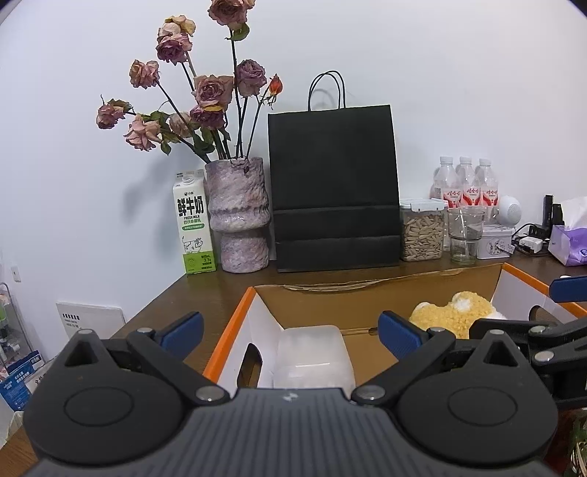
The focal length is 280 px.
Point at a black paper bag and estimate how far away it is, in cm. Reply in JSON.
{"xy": [335, 194], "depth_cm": 53.0}
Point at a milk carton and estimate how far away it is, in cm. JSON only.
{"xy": [190, 204], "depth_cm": 57.5}
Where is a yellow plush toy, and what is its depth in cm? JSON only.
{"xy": [467, 307], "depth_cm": 23.0}
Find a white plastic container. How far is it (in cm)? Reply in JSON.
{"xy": [312, 355], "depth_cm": 21.8}
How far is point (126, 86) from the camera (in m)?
0.607
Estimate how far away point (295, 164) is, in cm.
52.8
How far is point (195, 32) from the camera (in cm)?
55.4
